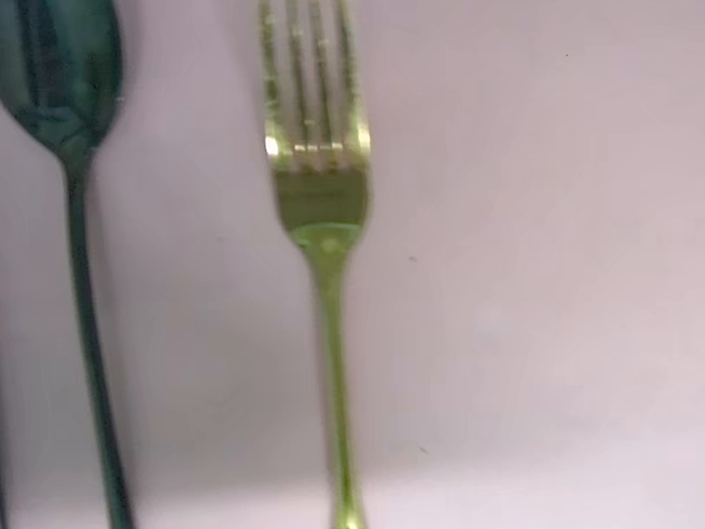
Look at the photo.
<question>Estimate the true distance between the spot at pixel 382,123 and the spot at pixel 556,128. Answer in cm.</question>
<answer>5.2</answer>
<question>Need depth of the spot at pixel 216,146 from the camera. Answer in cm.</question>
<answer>17.6</answer>
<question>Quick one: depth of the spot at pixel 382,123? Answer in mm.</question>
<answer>176</answer>
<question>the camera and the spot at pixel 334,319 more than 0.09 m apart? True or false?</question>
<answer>True</answer>
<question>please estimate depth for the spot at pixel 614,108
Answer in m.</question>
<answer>0.176</answer>
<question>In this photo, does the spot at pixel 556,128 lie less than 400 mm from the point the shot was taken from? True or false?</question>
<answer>True</answer>
